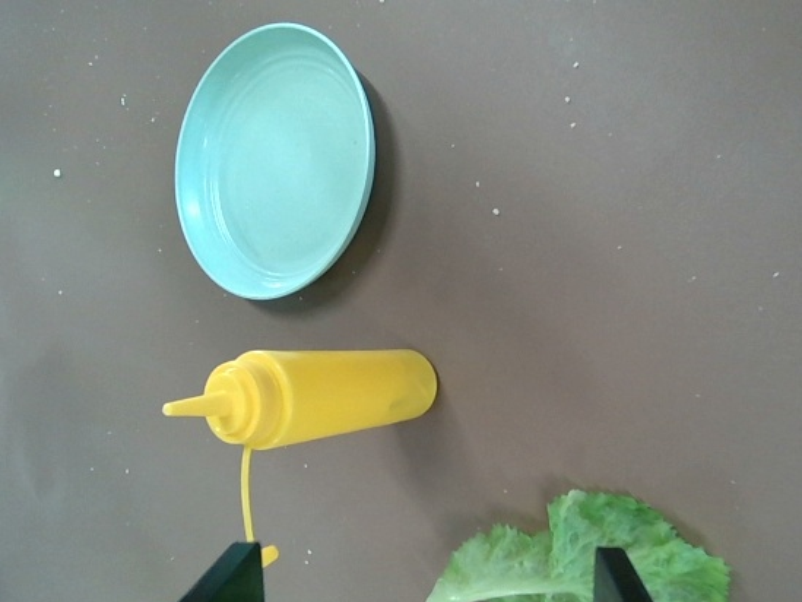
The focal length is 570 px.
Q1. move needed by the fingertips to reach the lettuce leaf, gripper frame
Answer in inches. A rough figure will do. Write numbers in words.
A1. right one inch, down three inches, forward six inches

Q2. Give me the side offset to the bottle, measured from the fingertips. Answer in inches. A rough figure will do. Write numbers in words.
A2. left three inches

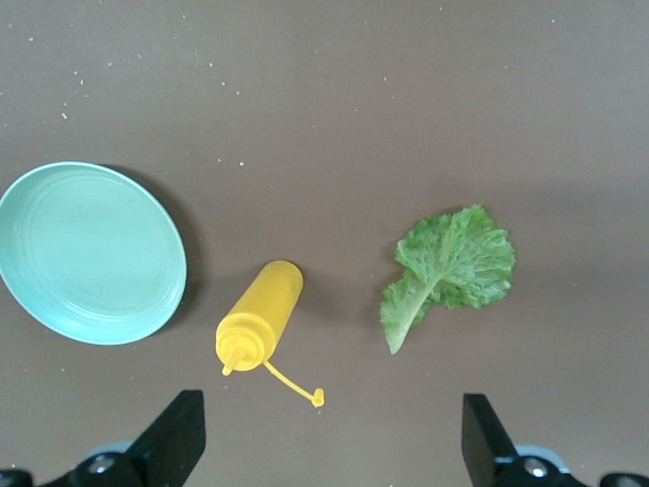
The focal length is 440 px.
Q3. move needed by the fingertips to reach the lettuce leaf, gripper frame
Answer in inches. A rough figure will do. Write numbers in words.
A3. right four inches, up zero inches, forward eleven inches

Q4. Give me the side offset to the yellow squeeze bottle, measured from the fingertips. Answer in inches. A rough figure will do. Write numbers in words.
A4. left three inches

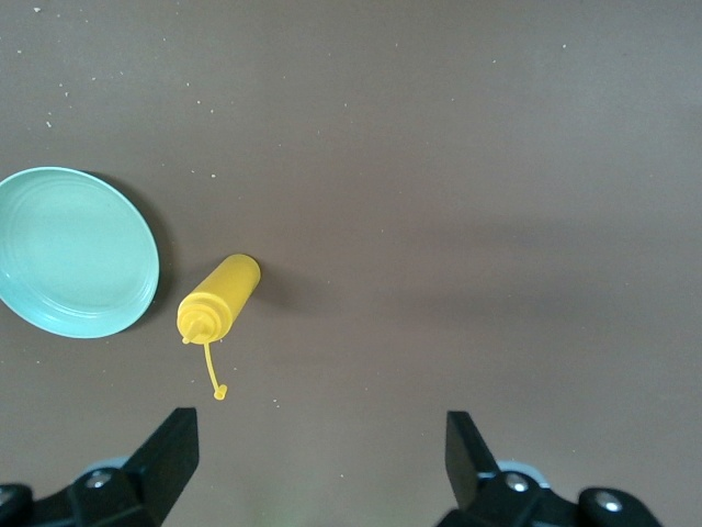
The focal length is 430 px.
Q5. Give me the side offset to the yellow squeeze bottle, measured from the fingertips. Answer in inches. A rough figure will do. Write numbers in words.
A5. left four inches

